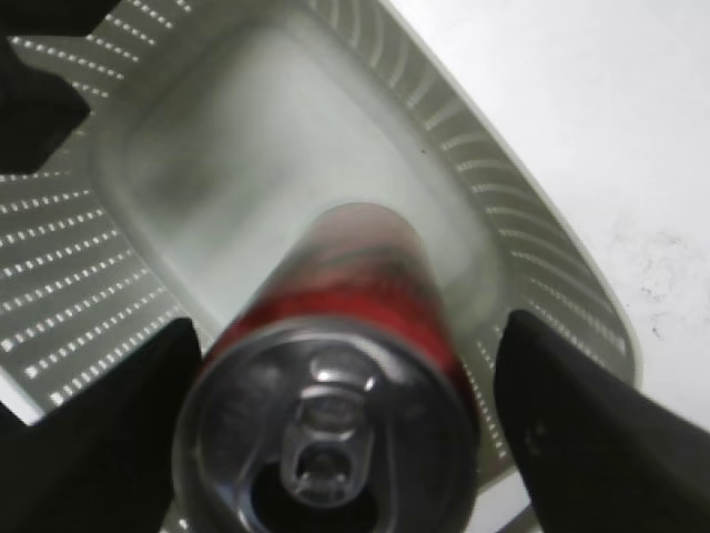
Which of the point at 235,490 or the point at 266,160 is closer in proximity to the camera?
the point at 235,490

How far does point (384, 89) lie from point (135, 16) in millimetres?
111

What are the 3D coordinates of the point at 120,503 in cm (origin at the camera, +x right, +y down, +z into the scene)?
(-3.6, 3.9, 8.2)

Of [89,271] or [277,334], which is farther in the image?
[89,271]

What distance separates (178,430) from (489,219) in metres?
0.20

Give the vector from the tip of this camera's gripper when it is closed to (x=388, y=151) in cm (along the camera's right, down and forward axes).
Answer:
(1.6, -7.0, 13.2)

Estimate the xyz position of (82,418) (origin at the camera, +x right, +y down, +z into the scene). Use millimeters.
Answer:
(-40, 25, 81)

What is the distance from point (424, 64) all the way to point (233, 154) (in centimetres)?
9.8

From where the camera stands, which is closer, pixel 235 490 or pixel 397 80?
pixel 235 490

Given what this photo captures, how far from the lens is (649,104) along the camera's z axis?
243 mm

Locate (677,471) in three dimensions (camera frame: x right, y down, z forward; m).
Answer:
(0.038, 0.026, 0.064)

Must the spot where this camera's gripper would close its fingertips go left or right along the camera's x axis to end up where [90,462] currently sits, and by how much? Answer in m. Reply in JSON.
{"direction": "left", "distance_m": 0.034}

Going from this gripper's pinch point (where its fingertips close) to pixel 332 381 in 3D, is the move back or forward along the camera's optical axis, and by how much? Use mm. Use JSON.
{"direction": "back", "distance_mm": 39}

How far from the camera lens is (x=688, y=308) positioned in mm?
253

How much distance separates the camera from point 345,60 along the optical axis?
249 mm

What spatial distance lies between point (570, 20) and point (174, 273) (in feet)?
0.71

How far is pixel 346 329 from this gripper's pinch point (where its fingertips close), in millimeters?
39

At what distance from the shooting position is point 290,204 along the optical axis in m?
0.26

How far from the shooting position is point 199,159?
0.26m

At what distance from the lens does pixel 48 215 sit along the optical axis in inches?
9.68

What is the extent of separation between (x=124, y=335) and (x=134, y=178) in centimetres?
7.5

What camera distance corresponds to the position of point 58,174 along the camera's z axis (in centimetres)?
25.4

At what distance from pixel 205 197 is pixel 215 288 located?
45 millimetres

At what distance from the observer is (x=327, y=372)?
82mm

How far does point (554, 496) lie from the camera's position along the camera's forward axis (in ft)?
0.31
